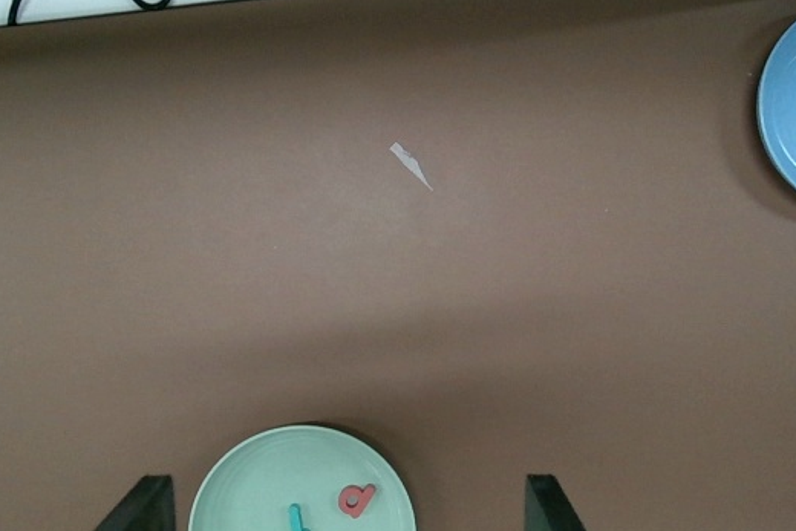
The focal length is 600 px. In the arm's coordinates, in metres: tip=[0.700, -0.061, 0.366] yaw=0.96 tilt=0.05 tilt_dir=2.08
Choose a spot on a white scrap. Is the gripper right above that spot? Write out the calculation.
White scrap: pixel (400, 150)
Where the gripper would land: (369, 315)
Offset right in the image ≈ 0.031 m
Offset up in the image ≈ 0.150 m
Image right, in the arm's axes = (cos(yaw), sin(yaw)) = (cos(0.96), sin(0.96)) = (0.574, 0.819)
Image up, in the arm's axes = (-sin(yaw), cos(yaw)) = (-0.819, 0.574)
Move = offset right × image right + offset up × image up = 0.031 × (0.574, 0.819) + 0.150 × (-0.819, 0.574) = (-0.105, 0.111) m
New position = tip + move = (0.700, -0.061) + (-0.105, 0.111) = (0.595, 0.050) m
Distance to move = √((-0.105)² + 0.111²) = 0.153 m
Lined up (within 0.02 m)? 0.153 ≥ 0.02, so no
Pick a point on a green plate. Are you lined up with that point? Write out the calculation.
Green plate: pixel (267, 516)
Where the gripper would land: (369, 315)
Offset right in the image ≈ -0.096 m
Offset up in the image ≈ -0.177 m
Image right, in the arm's axes = (cos(yaw), sin(yaw)) = (cos(0.96), sin(0.96)) = (0.574, 0.819)
Image up, in the arm's axes = (-sin(yaw), cos(yaw)) = (-0.819, 0.574)
Move = offset right × image right + offset up × image up = -0.096 × (0.574, 0.819) + (-0.177) × (-0.819, 0.574) = (0.090, -0.180) m
New position = tip + move = (0.700, -0.061) + (0.090, -0.180) = (0.790, -0.241) m
Distance to move = √(0.090² + (-0.180)²) = 0.201 m
Lined up (within 0.02 m)? 0.201 ≥ 0.02, so no
